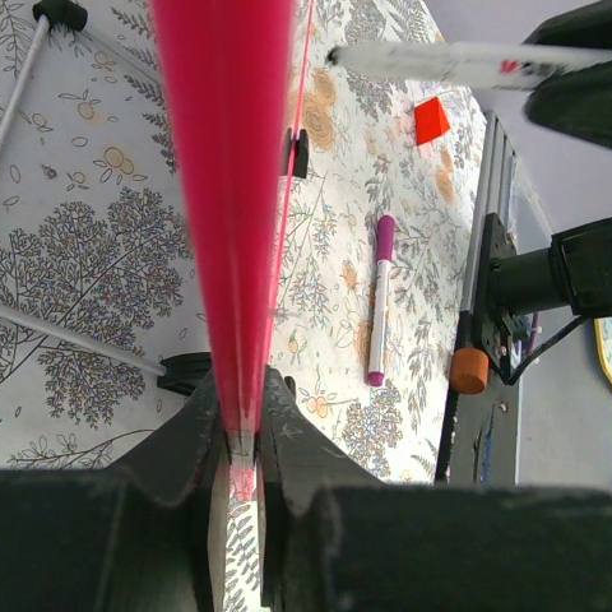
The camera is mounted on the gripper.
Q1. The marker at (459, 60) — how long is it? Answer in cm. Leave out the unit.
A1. 5.8

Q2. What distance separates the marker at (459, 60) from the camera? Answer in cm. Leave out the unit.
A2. 12.7

